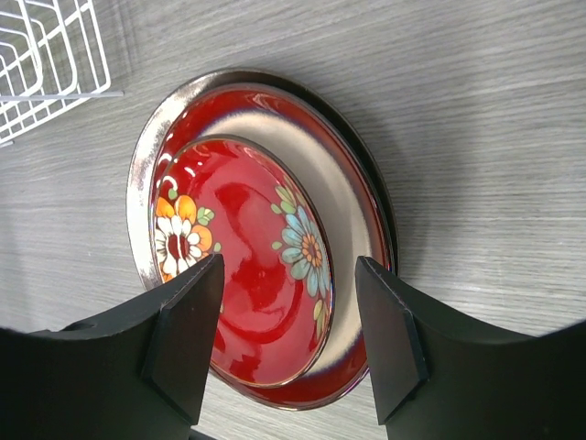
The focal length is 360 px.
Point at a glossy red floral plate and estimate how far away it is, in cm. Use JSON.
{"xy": [229, 201], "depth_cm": 22.6}
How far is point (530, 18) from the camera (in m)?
0.162
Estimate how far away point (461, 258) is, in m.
0.197
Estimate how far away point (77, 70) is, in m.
0.342
